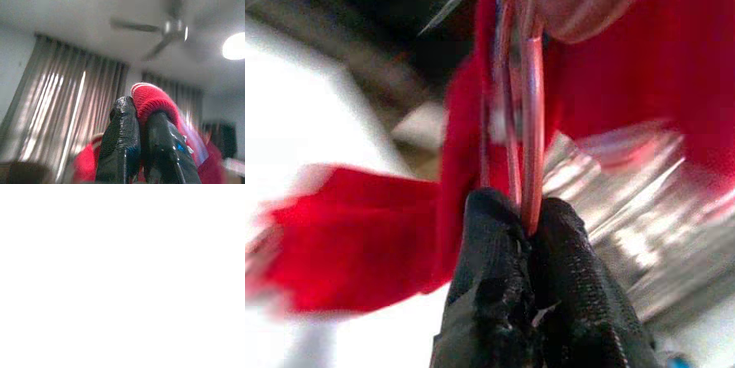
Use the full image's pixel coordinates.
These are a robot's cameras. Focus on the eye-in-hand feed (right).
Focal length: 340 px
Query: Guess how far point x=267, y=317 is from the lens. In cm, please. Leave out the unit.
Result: 28.5
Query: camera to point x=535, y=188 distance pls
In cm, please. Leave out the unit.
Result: 7.4
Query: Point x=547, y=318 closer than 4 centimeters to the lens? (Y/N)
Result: N
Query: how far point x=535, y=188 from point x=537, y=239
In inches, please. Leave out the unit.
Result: 0.4
